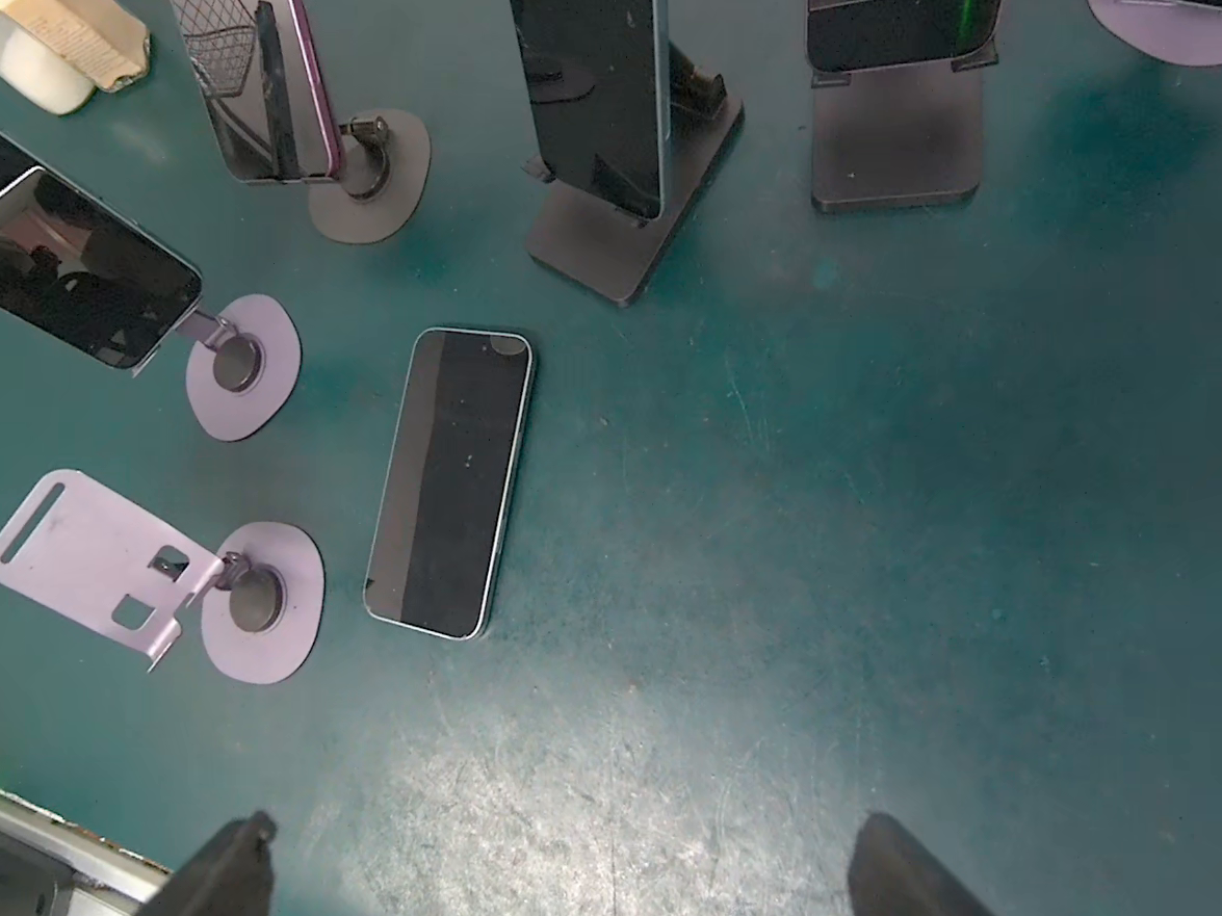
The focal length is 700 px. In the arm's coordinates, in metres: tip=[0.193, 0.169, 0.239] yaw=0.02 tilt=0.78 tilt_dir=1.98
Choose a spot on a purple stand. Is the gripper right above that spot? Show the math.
Purple stand: pixel (1193, 35)
Where the gripper would land: (738, 710)
Offset right in the picture ≈ 0.201 m
Offset up in the picture ≈ 0.254 m
Picture right, in the arm's axes = (cos(yaw), sin(yaw)) = (cos(0.02), sin(0.02)) = (1.000, 0.020)
Picture up, in the arm's axes = (-sin(yaw), cos(yaw)) = (-0.020, 1.000)
Move = offset right × picture right + offset up × picture up = 0.201 × (1.000, 0.020) + 0.254 × (-0.020, 1.000) = (0.196, 0.258) m
Target = tip + move = (0.193, 0.169) + (0.196, 0.258) = (0.389, 0.427) m
Length of the move = √(0.196² + 0.258²) = 0.324 m
Lined up (within 0.02 m)? 0.324 ≥ 0.02, so no
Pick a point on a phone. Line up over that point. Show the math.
Phone: pixel (431, 577)
Where the gripper would land: (738, 710)
Offset right in the picture ≈ -0.146 m
Offset up in the picture ≈ 0.057 m
Picture right, in the arm's axes = (cos(yaw), sin(yaw)) = (cos(0.02), sin(0.02)) = (1.000, 0.020)
Picture up, in the arm's axes = (-sin(yaw), cos(yaw)) = (-0.020, 1.000)
Move = offset right × picture right + offset up × picture up = -0.146 × (1.000, 0.020) + 0.057 × (-0.020, 1.000) = (-0.147, 0.054) m
Target = tip + move = (0.193, 0.169) + (-0.147, 0.054) = (0.046, 0.223) m
Length of the move = √((-0.147)² + 0.054²) = 0.157 m
Lined up before the move (within 0.02 m)? 0.157 ≥ 0.02, so no
